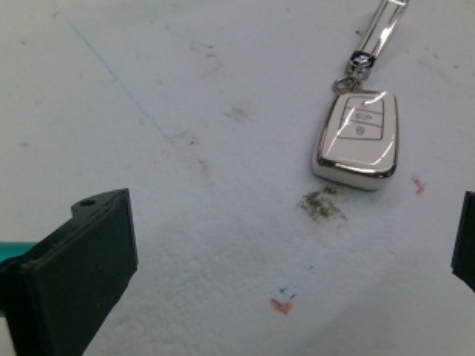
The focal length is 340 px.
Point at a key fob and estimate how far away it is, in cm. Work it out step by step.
Pixel: (355, 153)
Endpoints: (319, 135), (397, 142)
Size in the image = √((397 − 319)² + (142 − 135)²) = 78 px
True size ≈ 4.0 cm
Distance from the camera = focal length × true size ÷ size in the image = 340 × 4.0 ÷ 78 = 17.4 cm
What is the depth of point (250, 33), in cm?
24.1
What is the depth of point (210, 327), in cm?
13.2
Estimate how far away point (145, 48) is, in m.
0.222
